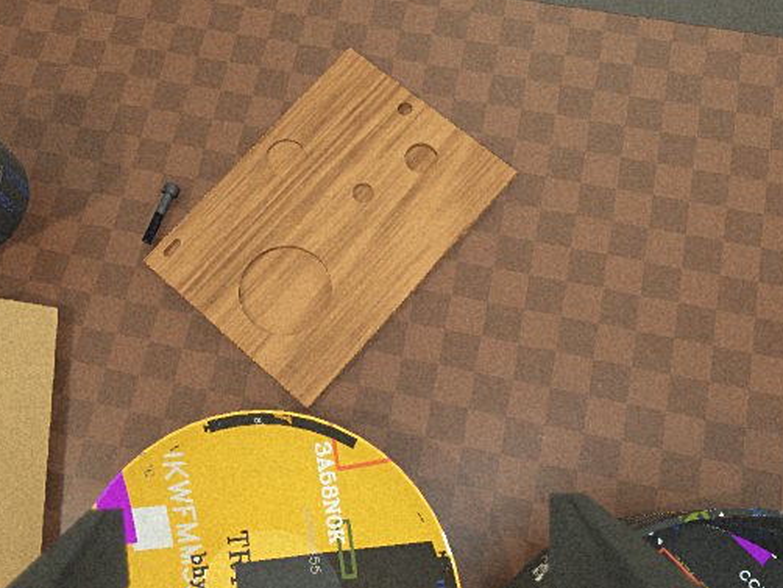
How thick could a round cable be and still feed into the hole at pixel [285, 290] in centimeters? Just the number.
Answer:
4.9
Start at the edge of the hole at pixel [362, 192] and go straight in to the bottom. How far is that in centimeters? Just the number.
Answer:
0.4
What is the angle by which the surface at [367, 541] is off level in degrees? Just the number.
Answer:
36
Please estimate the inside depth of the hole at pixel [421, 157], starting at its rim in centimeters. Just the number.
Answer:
0.4
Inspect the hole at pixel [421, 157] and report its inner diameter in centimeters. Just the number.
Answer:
1.8
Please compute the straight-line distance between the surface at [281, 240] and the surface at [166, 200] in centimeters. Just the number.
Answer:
6.9
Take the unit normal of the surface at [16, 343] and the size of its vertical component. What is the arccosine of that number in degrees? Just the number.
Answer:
46
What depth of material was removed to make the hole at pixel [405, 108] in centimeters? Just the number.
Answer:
0.6
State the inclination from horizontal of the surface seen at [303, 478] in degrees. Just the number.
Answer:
37
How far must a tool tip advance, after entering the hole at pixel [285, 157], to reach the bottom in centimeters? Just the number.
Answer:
0.3
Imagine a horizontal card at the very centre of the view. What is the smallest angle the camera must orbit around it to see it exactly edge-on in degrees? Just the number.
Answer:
75
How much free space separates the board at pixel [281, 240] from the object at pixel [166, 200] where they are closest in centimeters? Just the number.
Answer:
0.4
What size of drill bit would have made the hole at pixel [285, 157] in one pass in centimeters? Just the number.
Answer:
2.2
